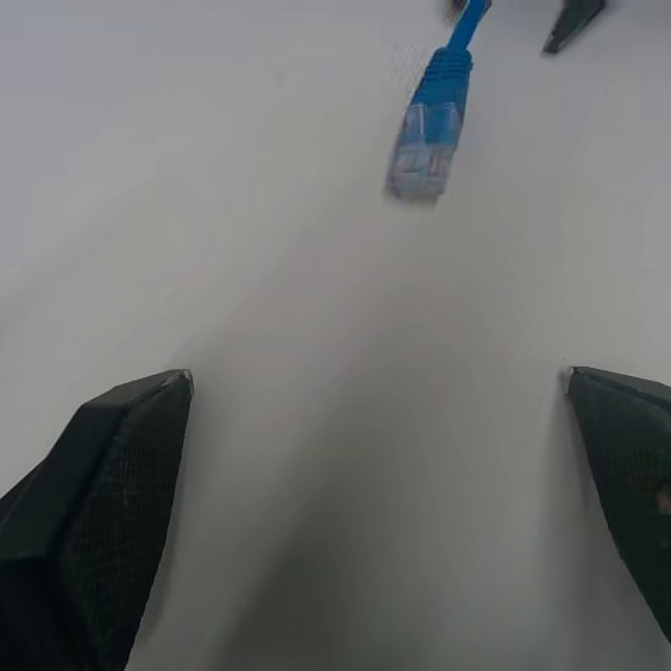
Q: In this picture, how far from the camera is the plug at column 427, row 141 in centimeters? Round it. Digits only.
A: 12
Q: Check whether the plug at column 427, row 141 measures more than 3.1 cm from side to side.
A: no
